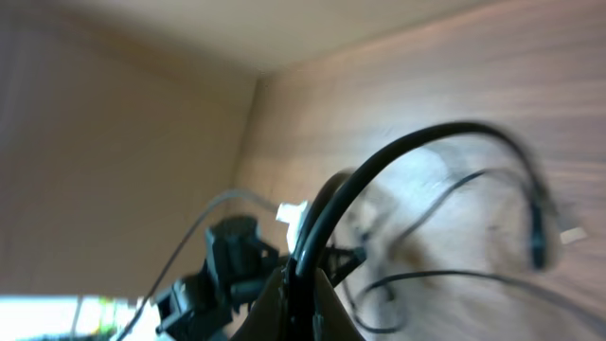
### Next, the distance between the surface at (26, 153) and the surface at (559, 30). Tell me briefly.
Approximately 1096 mm.

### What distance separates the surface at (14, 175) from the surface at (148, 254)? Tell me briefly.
I get 391 mm.

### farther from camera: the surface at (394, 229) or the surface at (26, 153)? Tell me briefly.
The surface at (26, 153) is more distant.

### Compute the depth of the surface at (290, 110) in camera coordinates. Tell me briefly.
Depth: 841 mm.

